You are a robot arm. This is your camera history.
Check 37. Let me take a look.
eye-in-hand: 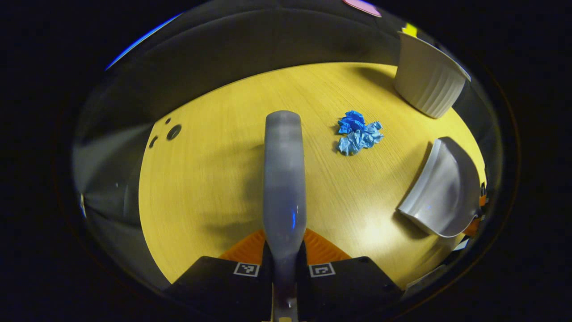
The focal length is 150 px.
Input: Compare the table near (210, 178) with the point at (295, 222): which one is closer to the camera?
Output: the point at (295, 222)
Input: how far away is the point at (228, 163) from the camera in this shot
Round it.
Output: about 21 cm
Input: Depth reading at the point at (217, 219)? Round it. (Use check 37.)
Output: about 17 cm
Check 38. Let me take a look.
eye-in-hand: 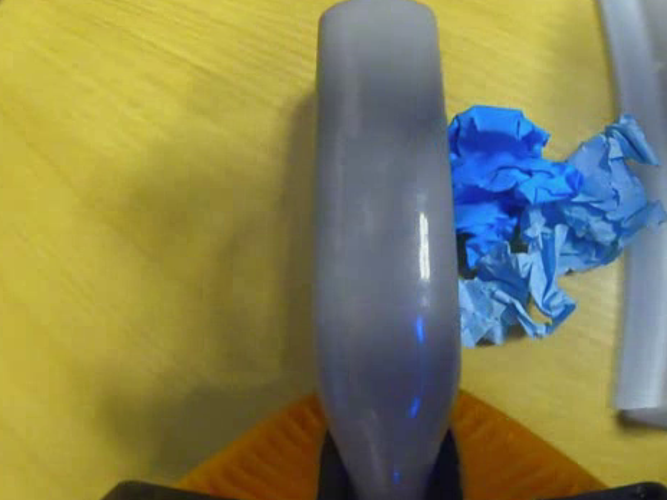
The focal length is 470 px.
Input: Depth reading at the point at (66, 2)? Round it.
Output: about 23 cm
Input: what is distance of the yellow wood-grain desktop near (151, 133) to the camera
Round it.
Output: about 20 cm
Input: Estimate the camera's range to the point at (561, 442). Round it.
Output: about 15 cm
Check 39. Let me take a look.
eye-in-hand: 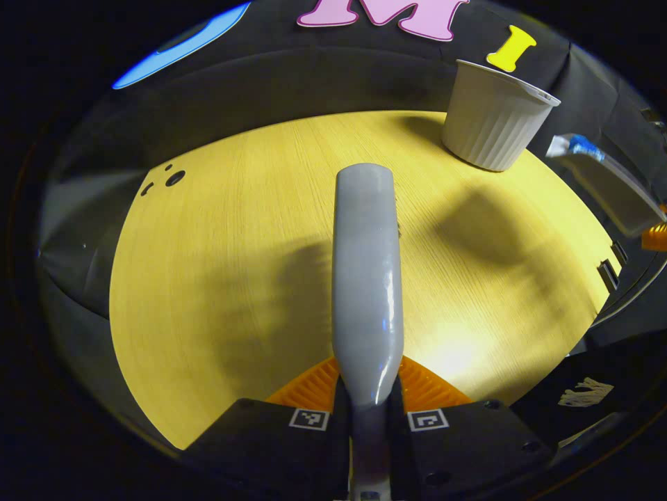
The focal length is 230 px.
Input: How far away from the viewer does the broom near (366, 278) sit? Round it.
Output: about 11 cm
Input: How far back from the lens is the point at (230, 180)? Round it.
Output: about 36 cm
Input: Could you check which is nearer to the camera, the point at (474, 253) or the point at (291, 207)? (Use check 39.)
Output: the point at (474, 253)
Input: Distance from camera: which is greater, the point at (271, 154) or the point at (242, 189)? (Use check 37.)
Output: the point at (242, 189)
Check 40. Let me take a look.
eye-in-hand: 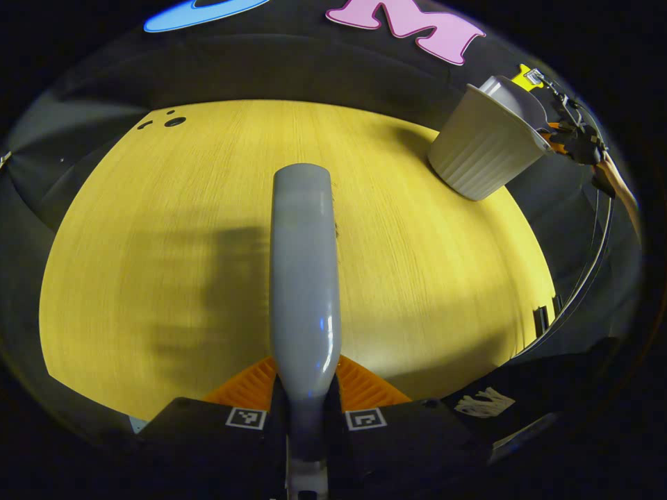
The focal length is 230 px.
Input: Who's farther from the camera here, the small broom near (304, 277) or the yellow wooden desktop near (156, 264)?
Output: the yellow wooden desktop
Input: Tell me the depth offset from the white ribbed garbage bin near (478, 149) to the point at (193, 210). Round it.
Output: about -6 cm
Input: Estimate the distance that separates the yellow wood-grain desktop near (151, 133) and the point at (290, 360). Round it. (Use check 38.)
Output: about 13 cm
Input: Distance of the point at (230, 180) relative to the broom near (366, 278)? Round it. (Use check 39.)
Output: about 37 cm
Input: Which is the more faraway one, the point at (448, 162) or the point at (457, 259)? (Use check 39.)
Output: the point at (448, 162)
